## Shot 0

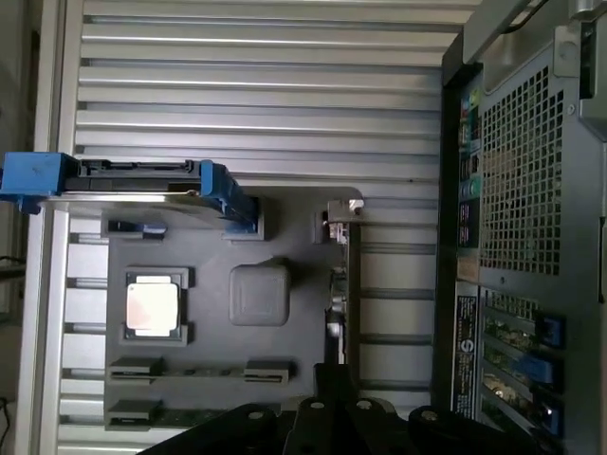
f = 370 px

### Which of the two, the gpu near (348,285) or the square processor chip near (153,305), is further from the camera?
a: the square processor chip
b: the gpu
a

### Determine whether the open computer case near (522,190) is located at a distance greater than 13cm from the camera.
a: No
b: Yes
b

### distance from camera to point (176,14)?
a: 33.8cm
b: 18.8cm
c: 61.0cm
a

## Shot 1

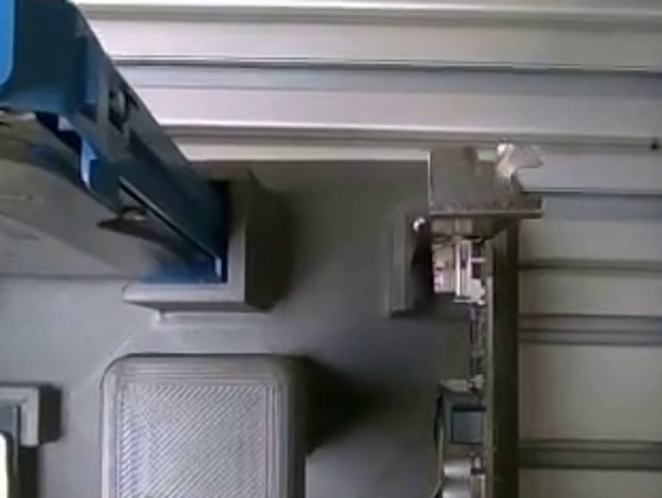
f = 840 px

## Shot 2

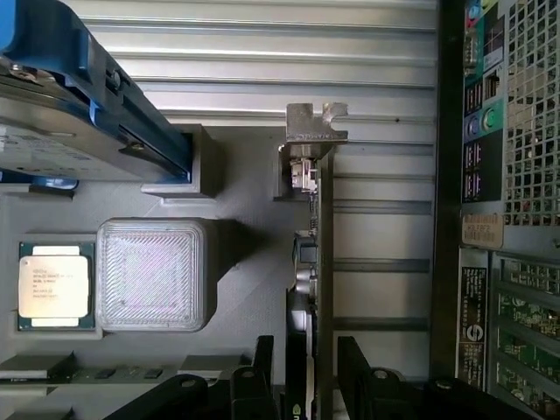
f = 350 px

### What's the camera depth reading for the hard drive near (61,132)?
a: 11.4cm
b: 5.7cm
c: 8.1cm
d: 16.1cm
a

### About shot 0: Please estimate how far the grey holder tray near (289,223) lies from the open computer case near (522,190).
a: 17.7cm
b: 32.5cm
a

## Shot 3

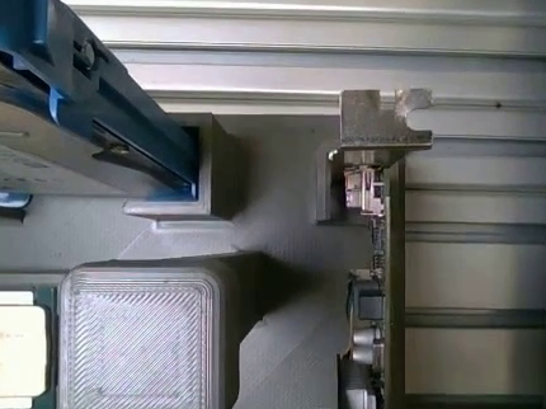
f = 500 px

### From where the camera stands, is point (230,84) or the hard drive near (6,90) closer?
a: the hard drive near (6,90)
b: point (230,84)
a

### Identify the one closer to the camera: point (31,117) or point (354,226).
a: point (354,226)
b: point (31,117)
b

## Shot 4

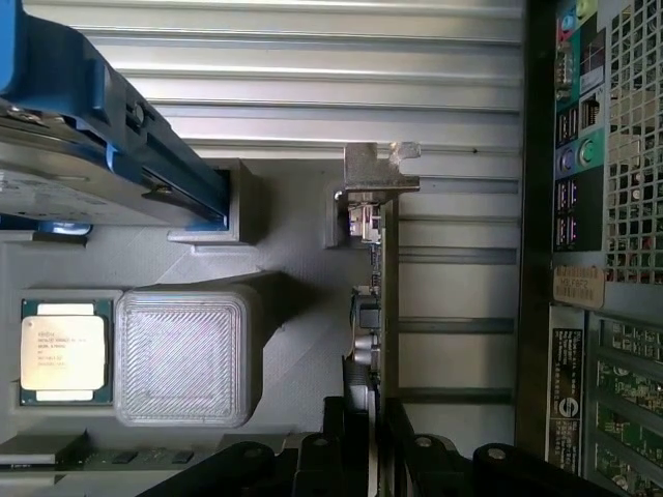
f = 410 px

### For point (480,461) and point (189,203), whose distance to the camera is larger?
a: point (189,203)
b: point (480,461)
a

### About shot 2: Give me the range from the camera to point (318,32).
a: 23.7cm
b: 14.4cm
a

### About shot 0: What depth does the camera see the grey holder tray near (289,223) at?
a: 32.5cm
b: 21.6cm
a

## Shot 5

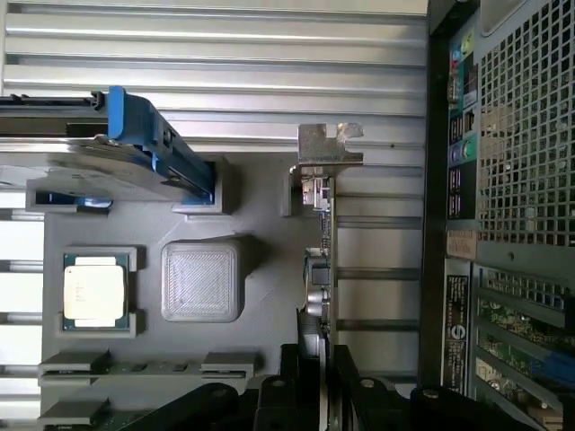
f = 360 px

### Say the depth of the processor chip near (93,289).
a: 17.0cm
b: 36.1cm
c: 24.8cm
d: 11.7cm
c

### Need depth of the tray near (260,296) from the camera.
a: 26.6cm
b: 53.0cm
a

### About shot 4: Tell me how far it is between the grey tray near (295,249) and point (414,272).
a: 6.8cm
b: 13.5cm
a

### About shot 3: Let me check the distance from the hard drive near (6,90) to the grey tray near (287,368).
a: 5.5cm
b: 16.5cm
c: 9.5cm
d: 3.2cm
b

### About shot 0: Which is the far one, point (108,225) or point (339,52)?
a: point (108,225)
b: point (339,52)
b

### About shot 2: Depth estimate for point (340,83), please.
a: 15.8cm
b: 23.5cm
b

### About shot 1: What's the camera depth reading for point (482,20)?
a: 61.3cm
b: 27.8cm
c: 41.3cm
b

